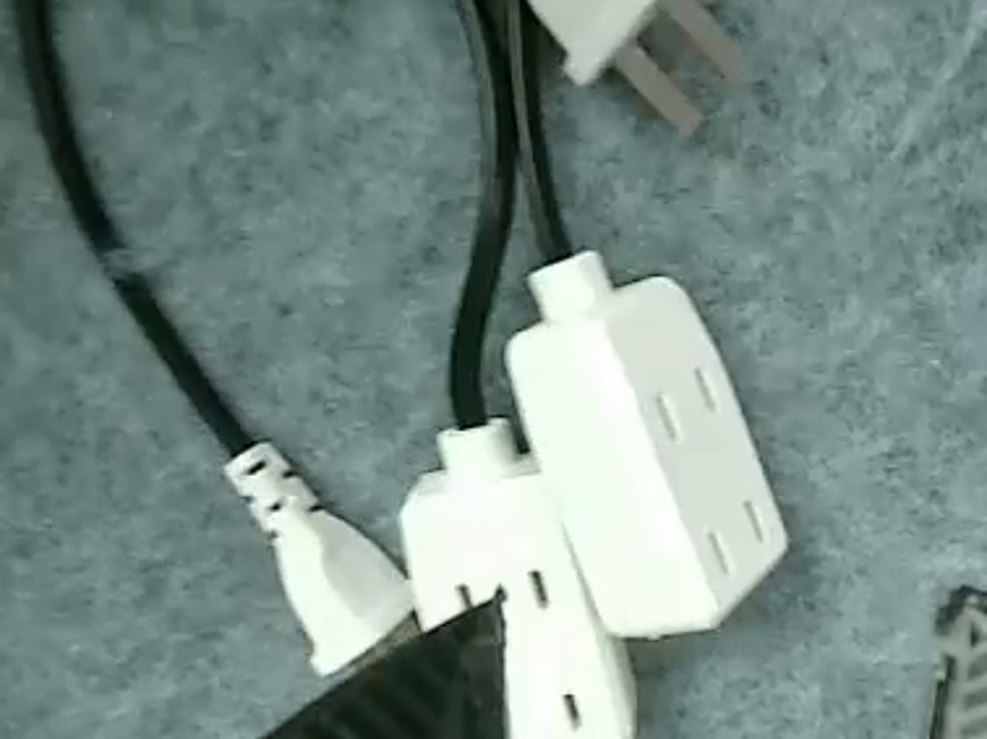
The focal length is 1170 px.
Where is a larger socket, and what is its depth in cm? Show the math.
Location: (646, 458)
Endpoints: (564, 258), (718, 621)
Size in pixels = √((718 - 564)² + (621 - 258)²) = 394 px
Physical size ≈ 5.7 cm
Depth = focal length · physical size / size in pixels = 1170 · 5.7 / 394 = 16.9 cm
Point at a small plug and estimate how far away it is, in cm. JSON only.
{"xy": [325, 586], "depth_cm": 19.2}
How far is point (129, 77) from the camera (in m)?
0.185
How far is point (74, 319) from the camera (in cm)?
20.0
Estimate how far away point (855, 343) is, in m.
0.185
